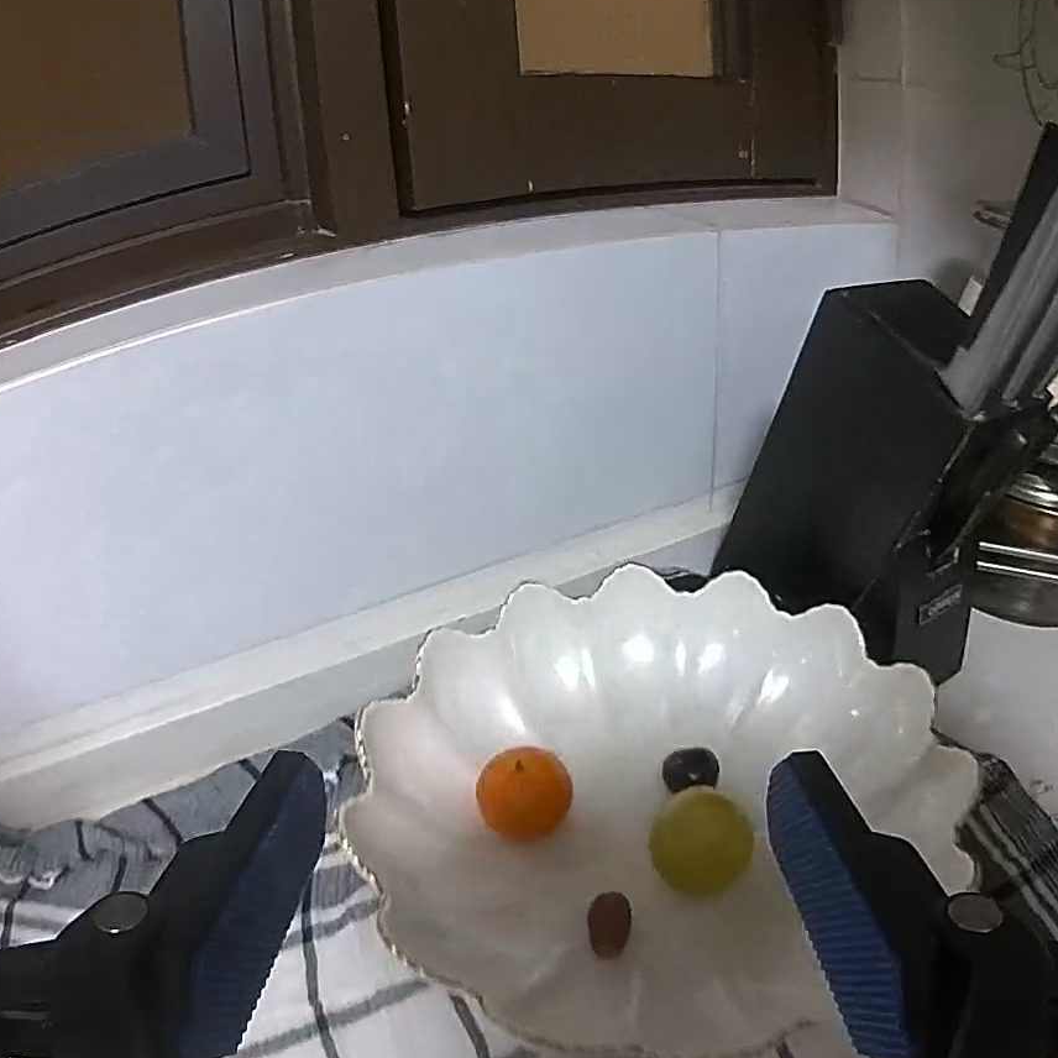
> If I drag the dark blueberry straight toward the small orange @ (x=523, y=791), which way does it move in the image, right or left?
left
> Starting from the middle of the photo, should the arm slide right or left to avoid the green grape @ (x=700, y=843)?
left
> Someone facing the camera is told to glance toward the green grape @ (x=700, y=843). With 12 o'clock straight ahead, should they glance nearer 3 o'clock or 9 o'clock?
9 o'clock
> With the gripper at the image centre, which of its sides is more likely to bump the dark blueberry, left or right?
right
